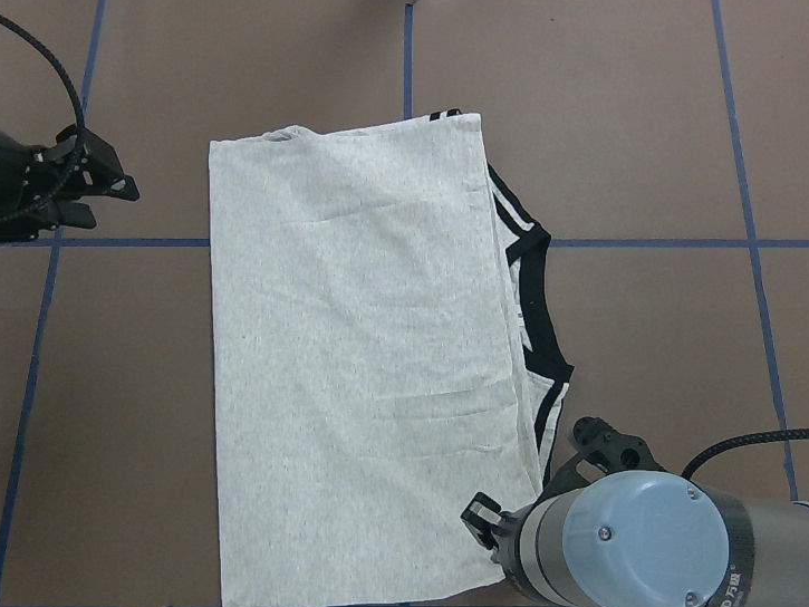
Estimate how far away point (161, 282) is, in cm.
88.1
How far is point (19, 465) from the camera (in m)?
0.800
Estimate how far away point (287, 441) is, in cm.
81.1
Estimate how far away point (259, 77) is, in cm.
97.6
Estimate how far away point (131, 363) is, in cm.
84.7
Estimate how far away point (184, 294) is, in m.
0.874
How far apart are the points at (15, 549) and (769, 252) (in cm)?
86.6
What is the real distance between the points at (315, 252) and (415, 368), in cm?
17.8
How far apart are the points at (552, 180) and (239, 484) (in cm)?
50.1
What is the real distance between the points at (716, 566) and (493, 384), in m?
0.433
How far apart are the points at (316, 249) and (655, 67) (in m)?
0.493
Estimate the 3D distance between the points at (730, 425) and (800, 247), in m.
0.238
